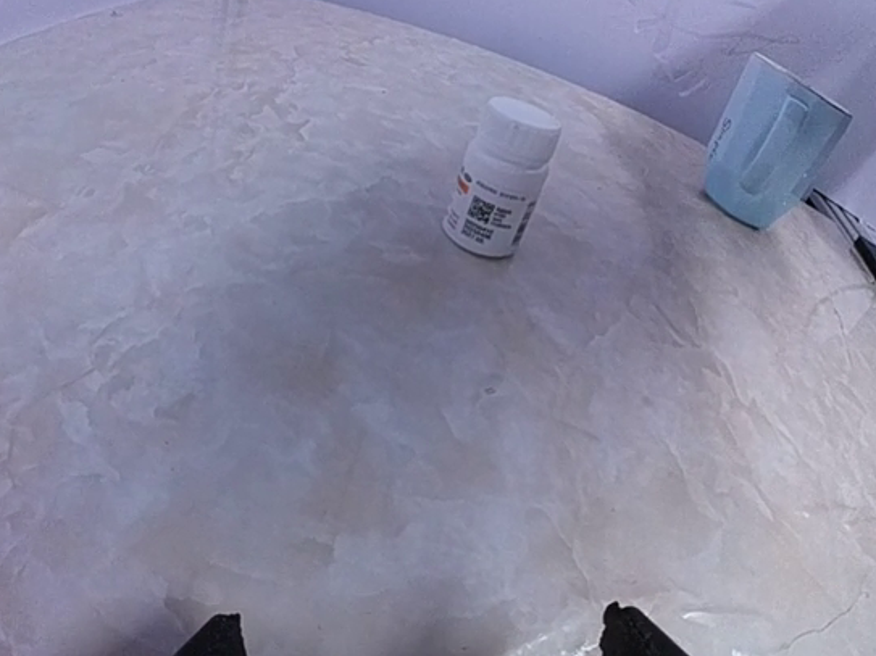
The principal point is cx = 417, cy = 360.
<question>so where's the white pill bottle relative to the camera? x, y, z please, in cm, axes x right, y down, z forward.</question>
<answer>(3.1, -6.8, 19.9)</answer>
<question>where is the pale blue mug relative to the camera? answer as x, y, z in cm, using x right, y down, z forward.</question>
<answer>(22.6, -14.4, 28.7)</answer>
